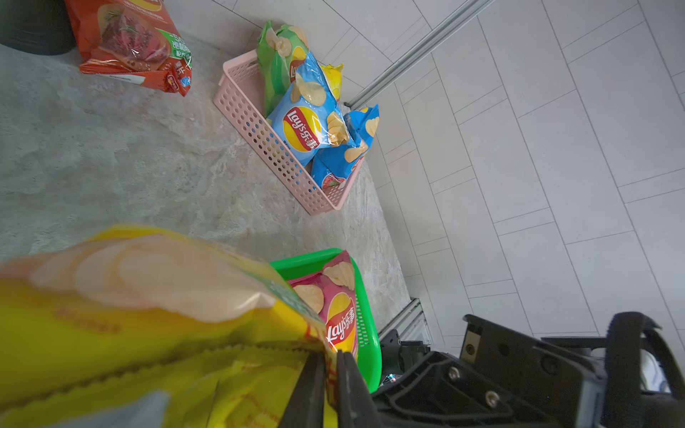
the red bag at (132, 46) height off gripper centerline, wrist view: 13.9 cm up
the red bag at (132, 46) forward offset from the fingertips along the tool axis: 31.4 cm
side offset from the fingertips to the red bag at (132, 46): 26.4 cm to the left
